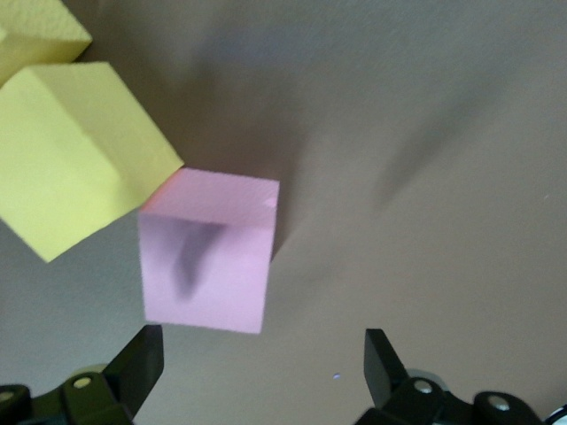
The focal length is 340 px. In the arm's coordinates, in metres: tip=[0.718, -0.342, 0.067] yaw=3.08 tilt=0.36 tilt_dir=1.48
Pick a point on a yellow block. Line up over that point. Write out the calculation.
Yellow block: at (40, 31)
Where the gripper would land: (266, 329)
Gap right in the image ≈ -0.085 m
Gap up in the image ≈ 0.137 m
Image right, in the arm's axes = (cos(yaw), sin(yaw)) = (cos(3.08), sin(3.08)) = (-0.998, 0.062)
Image up, in the arm's axes = (-sin(yaw), cos(yaw)) = (-0.062, -0.998)
Move = gap right * image right + gap up * image up = -0.085 * (-0.998, 0.062) + 0.137 * (-0.062, -0.998) = (0.076, -0.142) m
New position = tip + move = (0.718, -0.342) + (0.076, -0.142) = (0.794, -0.484) m
Distance to move = sqrt(0.076^2 + (-0.142)^2) = 0.161 m
Lined up already (within 0.02 m)? 0.161 >= 0.02, so no
